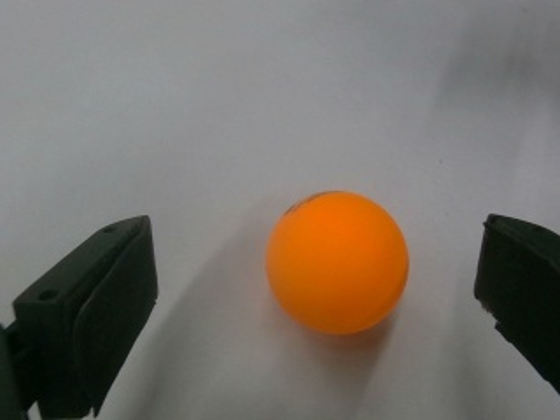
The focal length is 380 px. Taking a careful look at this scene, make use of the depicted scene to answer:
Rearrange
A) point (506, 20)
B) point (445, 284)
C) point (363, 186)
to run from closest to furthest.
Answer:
point (445, 284)
point (363, 186)
point (506, 20)

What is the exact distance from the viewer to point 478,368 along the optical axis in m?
0.119

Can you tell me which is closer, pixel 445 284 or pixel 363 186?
pixel 445 284

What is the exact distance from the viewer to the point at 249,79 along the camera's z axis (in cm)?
18.7

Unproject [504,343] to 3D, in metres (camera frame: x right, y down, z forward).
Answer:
(0.074, 0.044, 0.125)

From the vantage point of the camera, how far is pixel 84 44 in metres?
0.188

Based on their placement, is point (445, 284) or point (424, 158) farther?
point (424, 158)

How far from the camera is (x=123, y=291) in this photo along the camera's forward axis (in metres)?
0.076

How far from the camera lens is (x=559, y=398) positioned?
0.384 ft

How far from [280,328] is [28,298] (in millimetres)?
75

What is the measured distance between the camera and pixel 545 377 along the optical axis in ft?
0.244

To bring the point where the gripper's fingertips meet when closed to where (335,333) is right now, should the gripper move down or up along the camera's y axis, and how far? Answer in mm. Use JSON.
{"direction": "down", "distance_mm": 27}

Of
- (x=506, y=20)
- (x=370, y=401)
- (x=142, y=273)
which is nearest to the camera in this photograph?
(x=142, y=273)

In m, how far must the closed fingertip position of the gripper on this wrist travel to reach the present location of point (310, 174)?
0.049

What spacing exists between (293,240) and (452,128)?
4.95 inches

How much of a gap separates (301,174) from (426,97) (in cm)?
8.9

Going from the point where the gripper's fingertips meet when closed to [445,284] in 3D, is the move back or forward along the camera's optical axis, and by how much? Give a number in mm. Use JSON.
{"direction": "forward", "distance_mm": 21}

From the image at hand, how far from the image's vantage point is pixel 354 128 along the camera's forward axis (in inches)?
6.92

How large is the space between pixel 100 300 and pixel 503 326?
0.085 metres

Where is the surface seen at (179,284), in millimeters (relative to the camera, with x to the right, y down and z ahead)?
(-33, 24, 123)

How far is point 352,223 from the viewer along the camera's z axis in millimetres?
98

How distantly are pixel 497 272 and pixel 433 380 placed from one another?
0.048 metres

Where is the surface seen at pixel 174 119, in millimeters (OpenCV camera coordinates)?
(-46, -39, 165)

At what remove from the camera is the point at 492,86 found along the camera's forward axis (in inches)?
8.20

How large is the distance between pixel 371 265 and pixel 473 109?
0.141 m

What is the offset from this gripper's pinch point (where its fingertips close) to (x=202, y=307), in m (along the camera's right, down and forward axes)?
(-0.033, 0.023, 0.006)

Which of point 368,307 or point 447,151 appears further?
point 447,151
